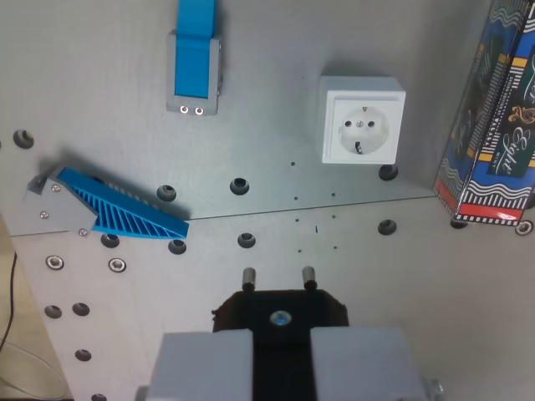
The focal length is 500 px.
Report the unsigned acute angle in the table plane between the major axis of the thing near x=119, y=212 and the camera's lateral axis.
29 degrees
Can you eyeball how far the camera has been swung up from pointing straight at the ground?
27 degrees
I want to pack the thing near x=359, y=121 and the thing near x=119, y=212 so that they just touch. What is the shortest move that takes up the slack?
145 mm
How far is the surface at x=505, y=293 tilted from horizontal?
0 degrees
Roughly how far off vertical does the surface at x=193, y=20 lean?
80 degrees
